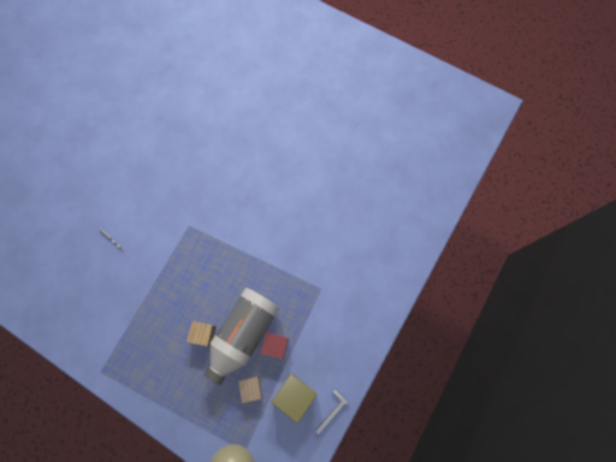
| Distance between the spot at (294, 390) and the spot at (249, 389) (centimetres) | 7.2 |
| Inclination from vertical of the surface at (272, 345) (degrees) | 90 |
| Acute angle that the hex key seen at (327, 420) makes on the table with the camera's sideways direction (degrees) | 46 |
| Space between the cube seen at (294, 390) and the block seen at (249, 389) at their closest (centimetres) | 1.6 |
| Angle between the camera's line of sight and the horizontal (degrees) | 72 |
